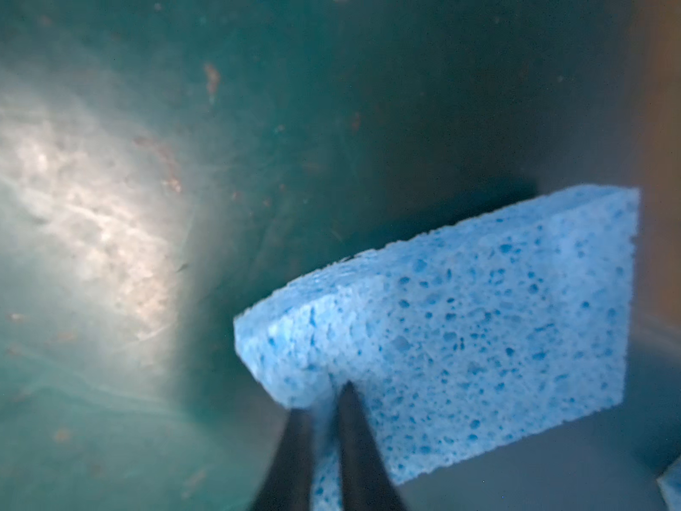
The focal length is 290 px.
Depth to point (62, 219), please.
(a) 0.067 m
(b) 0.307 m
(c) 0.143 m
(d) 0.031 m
a
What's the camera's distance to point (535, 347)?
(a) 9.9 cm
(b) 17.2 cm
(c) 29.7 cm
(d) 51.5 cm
a
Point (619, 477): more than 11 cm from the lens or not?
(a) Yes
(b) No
a
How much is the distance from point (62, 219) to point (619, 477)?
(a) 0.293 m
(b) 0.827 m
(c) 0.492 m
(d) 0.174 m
a
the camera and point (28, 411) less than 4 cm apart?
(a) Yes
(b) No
b
